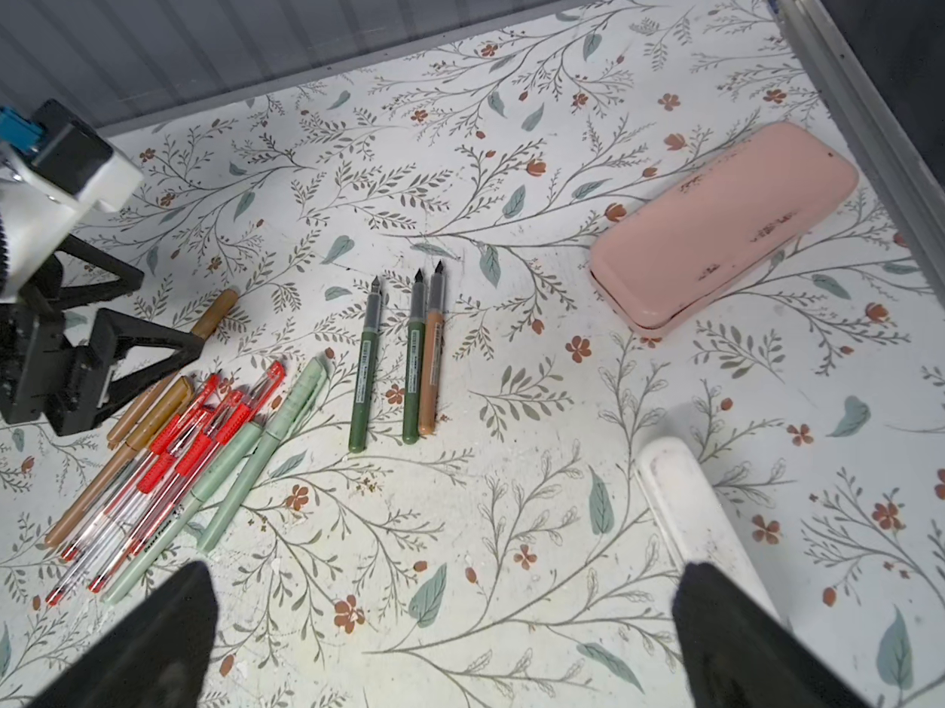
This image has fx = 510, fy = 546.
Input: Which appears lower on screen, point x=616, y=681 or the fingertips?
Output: point x=616, y=681
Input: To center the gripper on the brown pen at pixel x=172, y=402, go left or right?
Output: left
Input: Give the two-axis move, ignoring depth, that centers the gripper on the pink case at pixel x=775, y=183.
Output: right 20.1 cm, then up 0.9 cm
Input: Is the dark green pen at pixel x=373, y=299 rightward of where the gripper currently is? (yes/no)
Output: no
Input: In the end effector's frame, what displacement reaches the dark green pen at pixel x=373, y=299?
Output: left 6.4 cm, then down 8.0 cm, then forward 28.3 cm
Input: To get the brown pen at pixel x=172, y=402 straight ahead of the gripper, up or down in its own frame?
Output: down
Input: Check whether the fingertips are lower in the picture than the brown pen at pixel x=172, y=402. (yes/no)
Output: yes
